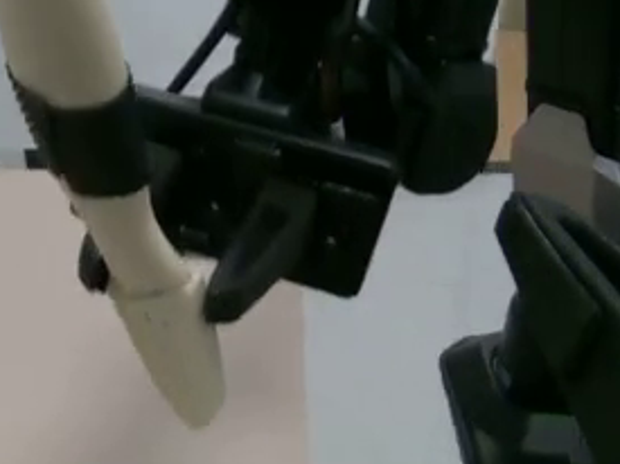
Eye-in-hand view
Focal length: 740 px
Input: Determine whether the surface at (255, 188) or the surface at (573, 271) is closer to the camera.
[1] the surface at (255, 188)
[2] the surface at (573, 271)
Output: [2] the surface at (573, 271)
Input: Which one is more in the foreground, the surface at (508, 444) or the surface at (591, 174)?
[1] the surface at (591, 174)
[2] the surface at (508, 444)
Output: [1] the surface at (591, 174)
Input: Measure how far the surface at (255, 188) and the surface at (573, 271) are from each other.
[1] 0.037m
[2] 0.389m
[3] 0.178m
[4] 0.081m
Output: [3] 0.178m
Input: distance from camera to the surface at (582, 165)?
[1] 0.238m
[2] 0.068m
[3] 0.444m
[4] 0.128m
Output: [3] 0.444m
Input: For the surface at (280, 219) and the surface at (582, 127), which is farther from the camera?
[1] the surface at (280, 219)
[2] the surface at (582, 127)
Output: [2] the surface at (582, 127)
